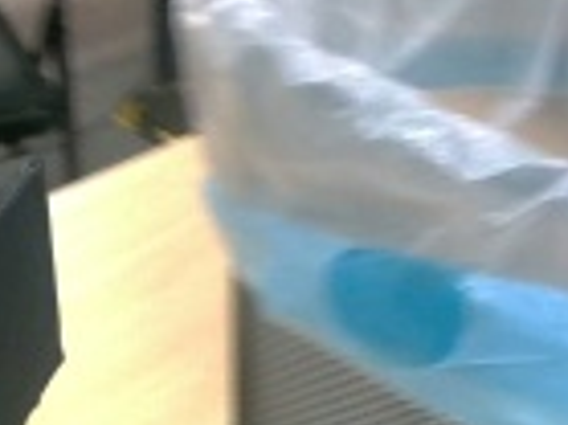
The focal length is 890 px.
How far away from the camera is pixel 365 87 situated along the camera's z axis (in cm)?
17.6

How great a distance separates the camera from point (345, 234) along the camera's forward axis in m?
0.191

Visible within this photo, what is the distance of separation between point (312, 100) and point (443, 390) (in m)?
0.062

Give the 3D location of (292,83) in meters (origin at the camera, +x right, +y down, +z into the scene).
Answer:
(0.002, -0.027, 0.183)

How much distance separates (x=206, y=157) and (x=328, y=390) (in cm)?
7.8

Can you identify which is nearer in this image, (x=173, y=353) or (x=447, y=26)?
(x=447, y=26)

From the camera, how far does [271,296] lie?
0.203 metres

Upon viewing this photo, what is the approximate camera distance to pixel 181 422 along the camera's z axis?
44.5cm

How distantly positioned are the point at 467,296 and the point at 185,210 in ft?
1.410

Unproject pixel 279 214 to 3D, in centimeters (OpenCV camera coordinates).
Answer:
(-0.1, 0.0, 21.0)

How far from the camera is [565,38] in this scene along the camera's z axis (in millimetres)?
370

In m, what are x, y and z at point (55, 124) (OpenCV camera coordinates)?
(-0.305, -0.119, 1.187)

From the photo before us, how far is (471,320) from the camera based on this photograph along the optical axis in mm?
165

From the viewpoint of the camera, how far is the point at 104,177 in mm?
602

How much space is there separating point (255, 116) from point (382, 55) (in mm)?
173

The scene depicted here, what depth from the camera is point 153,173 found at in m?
0.614

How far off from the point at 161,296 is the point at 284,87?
346 millimetres

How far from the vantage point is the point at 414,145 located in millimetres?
166

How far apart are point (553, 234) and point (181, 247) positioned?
1.356 feet
